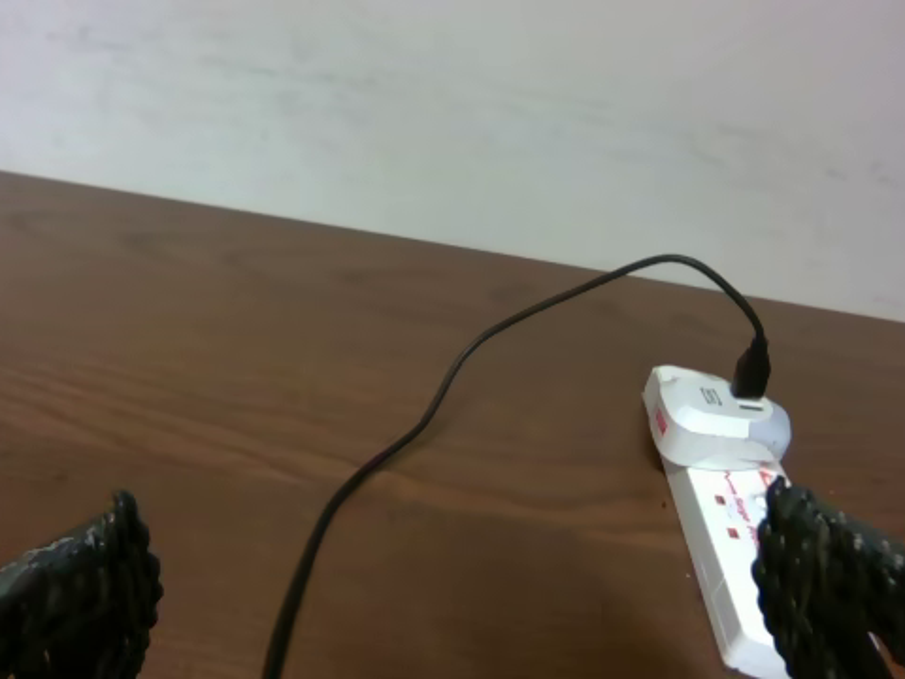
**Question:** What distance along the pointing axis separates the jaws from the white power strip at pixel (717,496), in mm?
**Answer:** Approx. 183 millimeters.

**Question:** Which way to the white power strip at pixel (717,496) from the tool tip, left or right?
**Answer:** Should be right.

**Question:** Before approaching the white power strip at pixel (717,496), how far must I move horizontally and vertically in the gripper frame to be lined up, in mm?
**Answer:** Move the gripper 140 millimeters to the right and 136 millimeters down.

